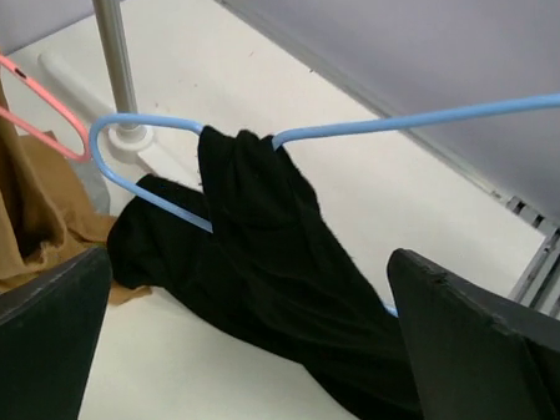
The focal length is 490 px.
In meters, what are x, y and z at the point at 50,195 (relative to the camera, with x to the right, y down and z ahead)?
(-0.262, -0.017, 0.543)

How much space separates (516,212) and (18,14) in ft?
2.43

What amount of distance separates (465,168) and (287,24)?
38.0 centimetres

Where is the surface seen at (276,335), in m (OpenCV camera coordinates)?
(-0.004, 0.125, 0.485)

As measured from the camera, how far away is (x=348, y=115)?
705 mm

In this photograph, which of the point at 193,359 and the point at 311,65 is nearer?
the point at 193,359

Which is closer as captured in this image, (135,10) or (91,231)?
(91,231)

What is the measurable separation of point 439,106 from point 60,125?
53.5cm

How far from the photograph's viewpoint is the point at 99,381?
1.509 ft

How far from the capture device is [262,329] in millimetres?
485

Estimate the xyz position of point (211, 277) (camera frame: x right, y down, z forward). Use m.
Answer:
(-0.069, 0.067, 0.485)

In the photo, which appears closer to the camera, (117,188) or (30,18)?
(117,188)

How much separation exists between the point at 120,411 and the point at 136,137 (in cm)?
30.8

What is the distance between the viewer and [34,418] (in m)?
0.10

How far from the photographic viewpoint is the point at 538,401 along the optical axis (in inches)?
3.04

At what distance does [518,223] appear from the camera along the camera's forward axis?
652 mm

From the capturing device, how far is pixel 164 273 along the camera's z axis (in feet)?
1.61

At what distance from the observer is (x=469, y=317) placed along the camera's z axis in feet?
0.33

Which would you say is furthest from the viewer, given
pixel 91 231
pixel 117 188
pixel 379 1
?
pixel 379 1

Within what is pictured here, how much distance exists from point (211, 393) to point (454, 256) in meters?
0.33

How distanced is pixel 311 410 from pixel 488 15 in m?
0.51

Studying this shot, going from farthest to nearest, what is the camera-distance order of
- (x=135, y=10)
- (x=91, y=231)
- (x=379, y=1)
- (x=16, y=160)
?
(x=135, y=10) → (x=379, y=1) → (x=91, y=231) → (x=16, y=160)

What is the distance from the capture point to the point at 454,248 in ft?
2.01
